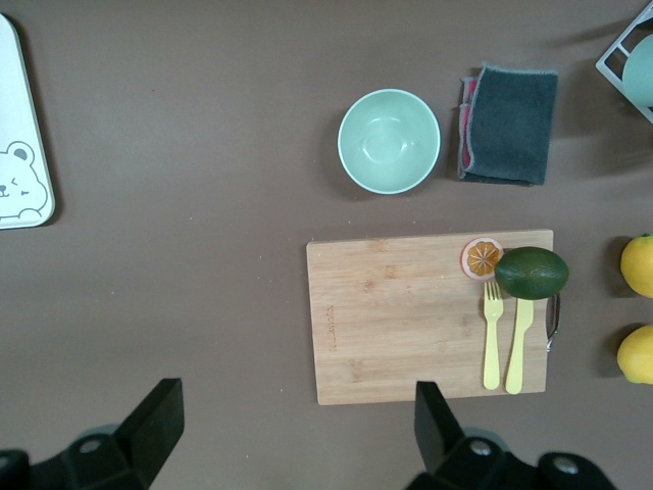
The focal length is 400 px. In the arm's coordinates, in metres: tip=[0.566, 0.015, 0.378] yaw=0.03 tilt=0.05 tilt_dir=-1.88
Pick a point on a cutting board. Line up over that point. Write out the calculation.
Cutting board: pixel (398, 321)
Where the gripper would land: (322, 247)
Offset right in the image ~ 0.103 m
Offset up in the image ~ -0.104 m
Image right, in the arm's axes = (cos(yaw), sin(yaw)) = (cos(0.03), sin(0.03)) = (1.000, 0.030)
Image up, in the arm's axes = (-sin(yaw), cos(yaw)) = (-0.030, 1.000)
Move = offset right * image right + offset up * image up = 0.103 * (1.000, 0.030) + (-0.104) * (-0.030, 1.000) = (0.106, -0.101) m
New position = tip + move = (0.566, 0.015) + (0.106, -0.101) = (0.672, -0.086) m
Distance to move = sqrt(0.106**2 + (-0.101)**2) = 0.146 m
Already lined up (within 0.02 m)? 0.146 >= 0.02, so no
